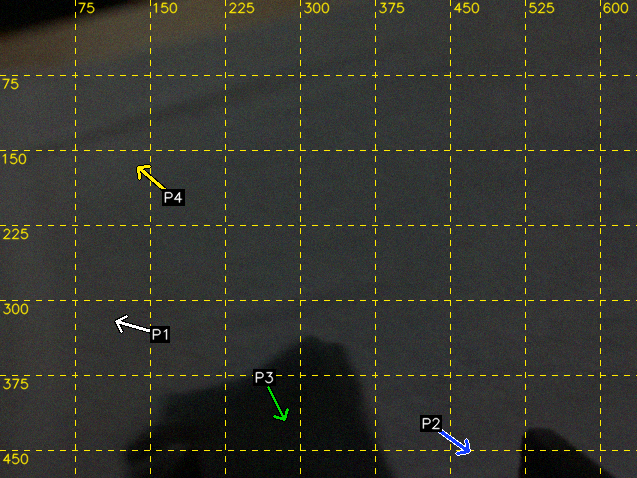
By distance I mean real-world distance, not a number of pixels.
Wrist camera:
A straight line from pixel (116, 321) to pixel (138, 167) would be 10 cm long.
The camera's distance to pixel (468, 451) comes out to 34 cm.
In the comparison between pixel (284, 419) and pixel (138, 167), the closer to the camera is pixel (284, 419).
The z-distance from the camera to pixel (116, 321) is 37 cm.
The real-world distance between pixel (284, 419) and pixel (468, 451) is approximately 10 cm.
